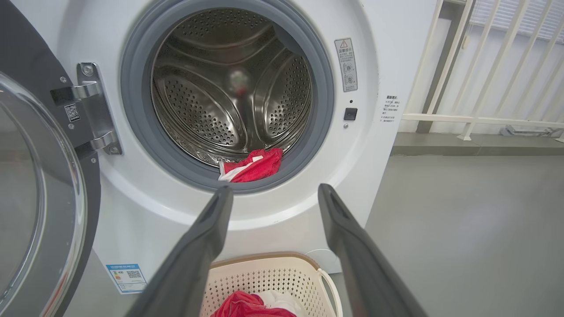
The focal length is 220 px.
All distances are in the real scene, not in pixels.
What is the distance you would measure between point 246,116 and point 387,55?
46.3 cm

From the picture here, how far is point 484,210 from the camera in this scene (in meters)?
0.924

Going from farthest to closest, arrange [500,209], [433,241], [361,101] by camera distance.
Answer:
[500,209], [433,241], [361,101]

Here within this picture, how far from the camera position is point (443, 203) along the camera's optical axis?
0.951 meters

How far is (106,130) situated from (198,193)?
0.176 metres

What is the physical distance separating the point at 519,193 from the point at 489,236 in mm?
538

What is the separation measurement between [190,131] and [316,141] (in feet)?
1.604

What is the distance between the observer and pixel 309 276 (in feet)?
1.604

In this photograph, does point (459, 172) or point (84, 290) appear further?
point (459, 172)

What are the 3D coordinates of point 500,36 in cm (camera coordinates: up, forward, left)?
(85.8, 129.4, -139.8)

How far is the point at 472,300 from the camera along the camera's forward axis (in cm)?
56.7

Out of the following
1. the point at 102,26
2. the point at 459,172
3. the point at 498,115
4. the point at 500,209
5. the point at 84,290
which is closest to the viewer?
the point at 102,26

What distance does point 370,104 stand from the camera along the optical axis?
14.50 inches

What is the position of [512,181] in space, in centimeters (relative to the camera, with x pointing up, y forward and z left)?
(-7.0, 115.9, -129.4)

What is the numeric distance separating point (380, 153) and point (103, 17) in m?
0.471

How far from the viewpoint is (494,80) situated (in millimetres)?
1373

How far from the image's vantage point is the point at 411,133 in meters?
1.585

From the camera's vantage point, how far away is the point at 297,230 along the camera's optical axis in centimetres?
47.5

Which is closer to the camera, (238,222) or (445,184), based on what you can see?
(238,222)

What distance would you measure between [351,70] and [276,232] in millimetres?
343

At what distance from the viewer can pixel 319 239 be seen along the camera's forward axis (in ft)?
1.646

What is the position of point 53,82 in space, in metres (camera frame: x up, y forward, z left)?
(0.100, 0.230, 0.262)

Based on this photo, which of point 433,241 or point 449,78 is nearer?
point 433,241
